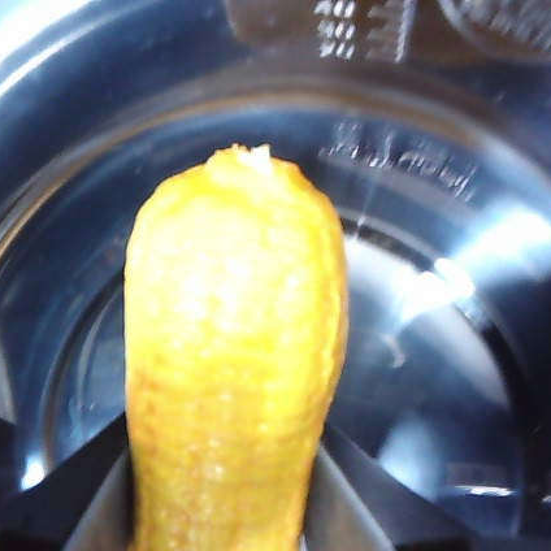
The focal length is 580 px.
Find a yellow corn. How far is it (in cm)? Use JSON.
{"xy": [235, 377], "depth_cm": 9.1}
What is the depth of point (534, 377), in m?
0.165
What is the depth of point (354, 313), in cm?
18.0
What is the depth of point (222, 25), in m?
0.126
